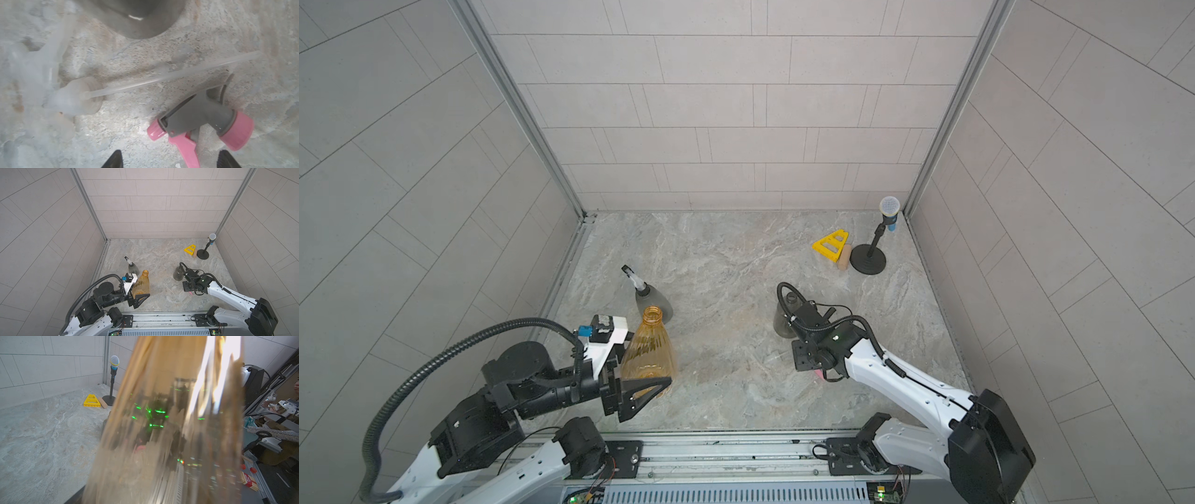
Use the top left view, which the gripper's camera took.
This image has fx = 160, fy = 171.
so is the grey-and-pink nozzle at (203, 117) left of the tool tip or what No.
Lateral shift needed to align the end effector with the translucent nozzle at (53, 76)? 10.8 cm left.
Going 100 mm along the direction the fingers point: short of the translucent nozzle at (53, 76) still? No.
